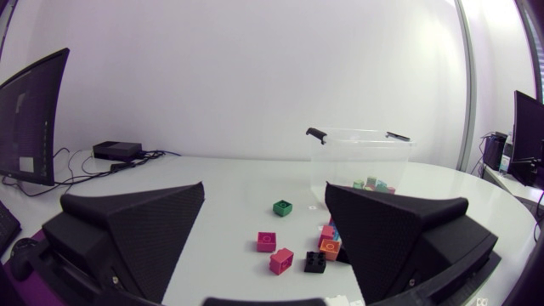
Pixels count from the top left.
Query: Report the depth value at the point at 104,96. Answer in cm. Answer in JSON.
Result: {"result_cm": 72.4}
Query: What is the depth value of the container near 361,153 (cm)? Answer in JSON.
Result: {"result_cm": 38.7}
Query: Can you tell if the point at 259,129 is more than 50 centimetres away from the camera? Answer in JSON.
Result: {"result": true}
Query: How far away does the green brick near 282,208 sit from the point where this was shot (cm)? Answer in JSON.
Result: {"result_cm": 39.9}
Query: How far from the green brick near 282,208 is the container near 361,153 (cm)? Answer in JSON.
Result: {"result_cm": 21.3}
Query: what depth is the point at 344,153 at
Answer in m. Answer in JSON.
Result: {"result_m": 0.385}
